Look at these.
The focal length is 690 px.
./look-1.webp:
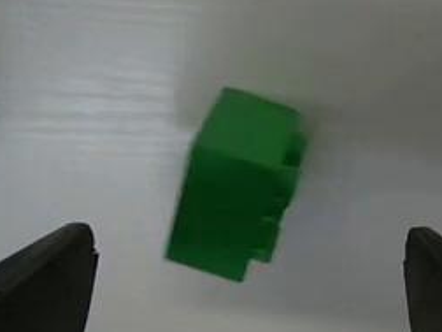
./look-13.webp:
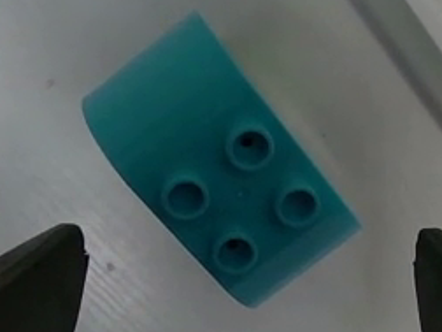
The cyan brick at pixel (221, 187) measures 3.1 cm across.
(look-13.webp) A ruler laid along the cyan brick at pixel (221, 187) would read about 5.8 cm.
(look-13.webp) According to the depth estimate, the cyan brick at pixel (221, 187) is 13.7 cm from the camera.
